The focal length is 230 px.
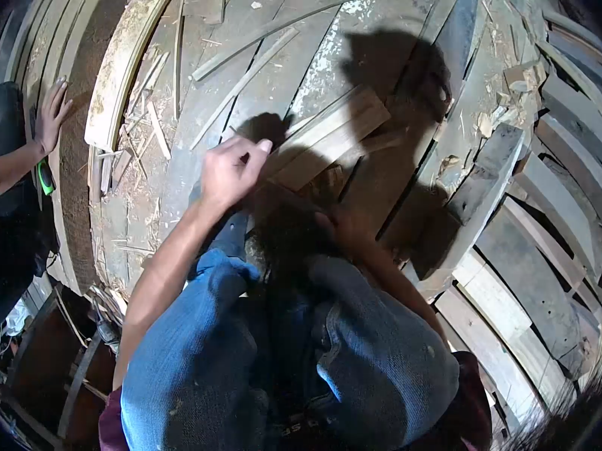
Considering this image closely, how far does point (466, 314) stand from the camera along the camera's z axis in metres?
0.583

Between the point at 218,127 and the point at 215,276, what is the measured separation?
0.310 metres

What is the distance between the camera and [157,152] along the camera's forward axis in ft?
1.418

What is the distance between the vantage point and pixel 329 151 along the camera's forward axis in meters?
0.408

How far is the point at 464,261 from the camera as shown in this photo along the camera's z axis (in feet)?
1.919

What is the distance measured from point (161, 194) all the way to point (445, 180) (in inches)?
27.23

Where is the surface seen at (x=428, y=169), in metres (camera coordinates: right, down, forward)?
(0.310, -0.136, 0.488)

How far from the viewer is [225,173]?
0.956 feet

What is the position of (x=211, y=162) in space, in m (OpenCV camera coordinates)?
(-0.120, -0.085, 0.286)

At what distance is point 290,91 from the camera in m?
0.396

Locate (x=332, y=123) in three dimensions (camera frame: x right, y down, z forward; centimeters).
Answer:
(5.7, -18.2, 38.4)

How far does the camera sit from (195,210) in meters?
0.299

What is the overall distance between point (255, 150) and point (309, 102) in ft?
0.640

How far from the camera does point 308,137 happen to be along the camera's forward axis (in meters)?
0.393

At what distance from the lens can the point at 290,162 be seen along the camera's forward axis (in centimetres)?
41.4
